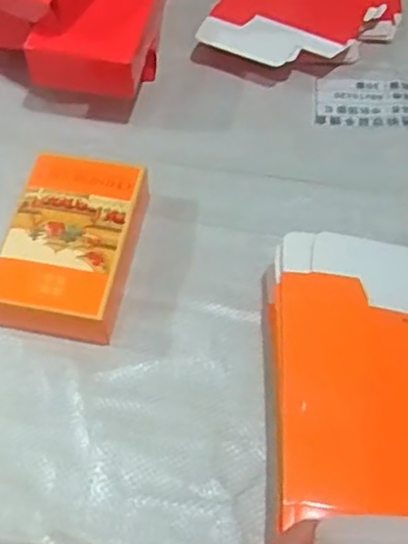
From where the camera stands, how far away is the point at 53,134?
0.668 meters

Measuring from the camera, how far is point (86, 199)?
1.863 ft

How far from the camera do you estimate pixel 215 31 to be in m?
0.700

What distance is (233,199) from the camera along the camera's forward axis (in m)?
0.636

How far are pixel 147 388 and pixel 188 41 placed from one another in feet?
1.338

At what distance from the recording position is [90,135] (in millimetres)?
669

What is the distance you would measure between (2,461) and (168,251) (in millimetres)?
222

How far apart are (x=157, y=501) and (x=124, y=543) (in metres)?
0.037

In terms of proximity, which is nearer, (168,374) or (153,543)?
(153,543)

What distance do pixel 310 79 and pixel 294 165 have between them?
4.77 inches

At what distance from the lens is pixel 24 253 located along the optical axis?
1.761 ft

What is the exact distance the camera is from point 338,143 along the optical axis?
26.29 inches

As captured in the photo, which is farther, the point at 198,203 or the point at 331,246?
the point at 198,203

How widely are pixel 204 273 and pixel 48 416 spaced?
0.180 m

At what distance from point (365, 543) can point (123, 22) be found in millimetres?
474

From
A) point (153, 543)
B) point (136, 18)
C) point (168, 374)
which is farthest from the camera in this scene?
point (136, 18)

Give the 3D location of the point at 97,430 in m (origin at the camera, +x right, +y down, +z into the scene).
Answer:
(-0.082, 0.122, 0.513)

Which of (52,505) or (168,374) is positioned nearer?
(52,505)

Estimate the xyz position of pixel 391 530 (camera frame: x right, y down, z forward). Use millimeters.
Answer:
(101, 141, 375)

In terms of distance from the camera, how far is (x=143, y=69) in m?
0.681

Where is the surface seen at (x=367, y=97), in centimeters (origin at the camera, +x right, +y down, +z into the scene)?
(16.7, -17.9, 70.3)

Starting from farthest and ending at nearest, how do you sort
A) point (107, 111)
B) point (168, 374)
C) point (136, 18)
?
point (107, 111) > point (136, 18) > point (168, 374)

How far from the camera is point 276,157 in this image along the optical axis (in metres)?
0.660
